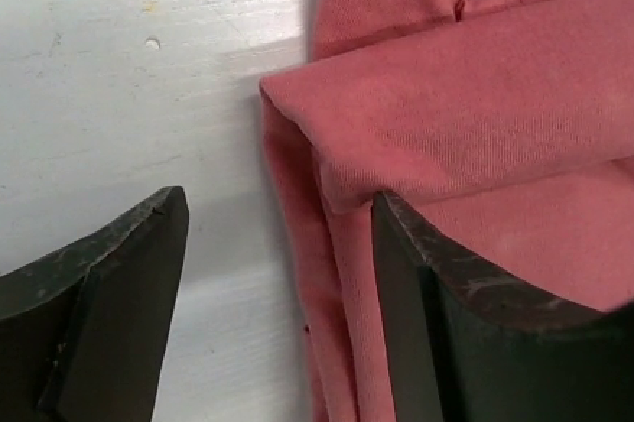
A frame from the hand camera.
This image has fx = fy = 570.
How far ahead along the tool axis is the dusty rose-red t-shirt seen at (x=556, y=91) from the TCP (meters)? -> 0.023 meters
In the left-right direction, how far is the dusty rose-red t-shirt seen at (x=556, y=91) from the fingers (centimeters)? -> right by 7.4 centimeters
